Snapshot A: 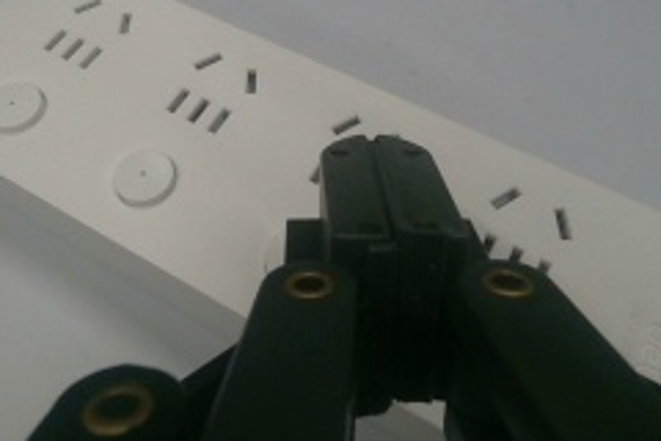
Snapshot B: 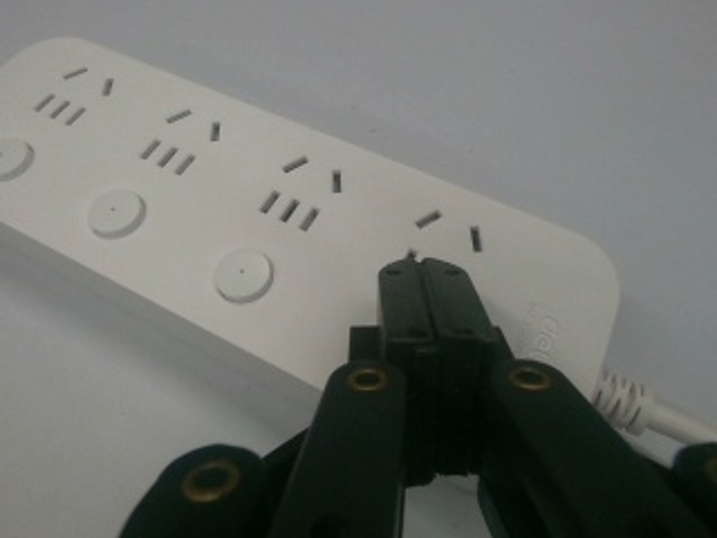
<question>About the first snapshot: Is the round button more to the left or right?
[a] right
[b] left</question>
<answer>[b] left</answer>
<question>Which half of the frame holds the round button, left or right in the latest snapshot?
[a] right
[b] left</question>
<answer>[b] left</answer>
